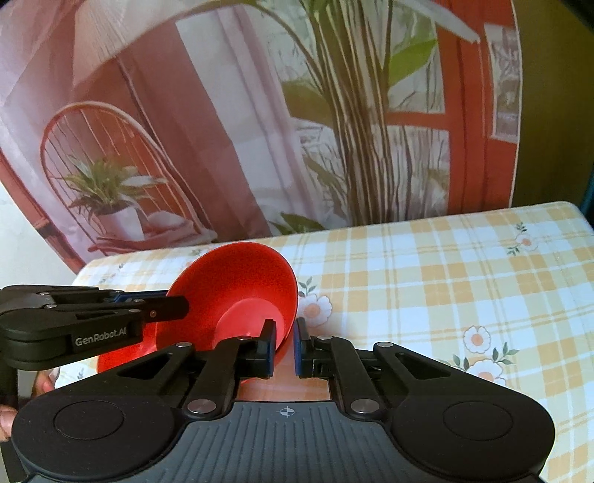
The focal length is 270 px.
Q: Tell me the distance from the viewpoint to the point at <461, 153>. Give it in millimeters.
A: approximately 278 millimeters
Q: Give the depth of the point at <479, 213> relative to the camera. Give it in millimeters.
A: approximately 297 millimeters
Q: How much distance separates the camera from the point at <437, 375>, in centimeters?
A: approximately 6.7 centimeters
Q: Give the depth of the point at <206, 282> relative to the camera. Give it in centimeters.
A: approximately 21.3 centimeters
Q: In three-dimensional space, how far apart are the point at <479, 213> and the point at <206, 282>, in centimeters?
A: approximately 33.9 centimeters
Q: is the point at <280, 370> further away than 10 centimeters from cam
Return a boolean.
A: true
